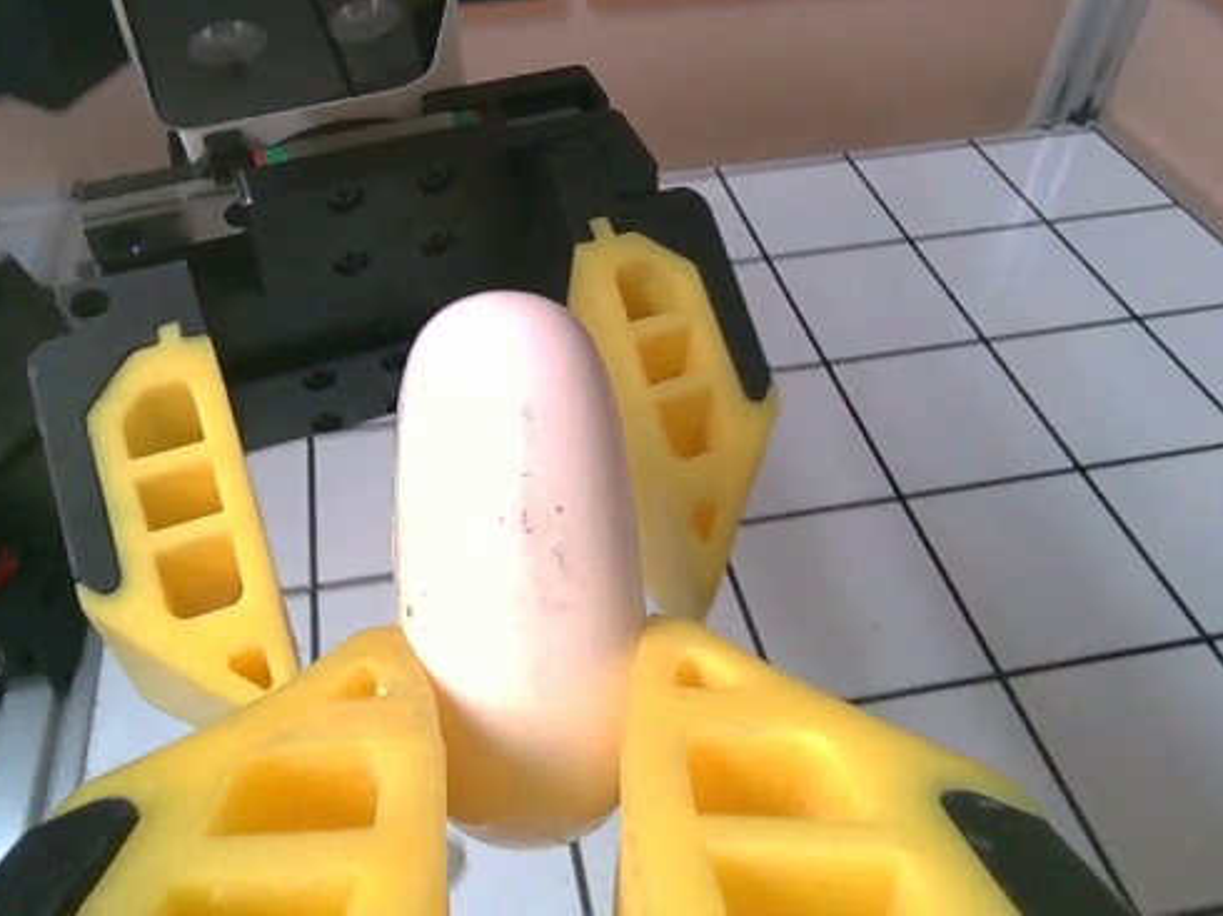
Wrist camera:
<question>Tell me how wide the pale charging case is. Tell me briefly.</question>
<answer>A gripper closing on the pale charging case needs an opening of about 2.2 cm.</answer>
<question>Estimate the physical length of the pale charging case from the picture. Tell me briefly.</question>
<answer>The true length of the pale charging case, not its pixel size, is 5.0 cm.</answer>
